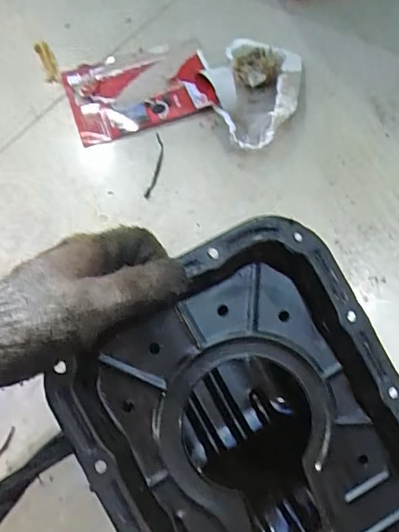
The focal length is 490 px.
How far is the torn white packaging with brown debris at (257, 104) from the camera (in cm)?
64.2
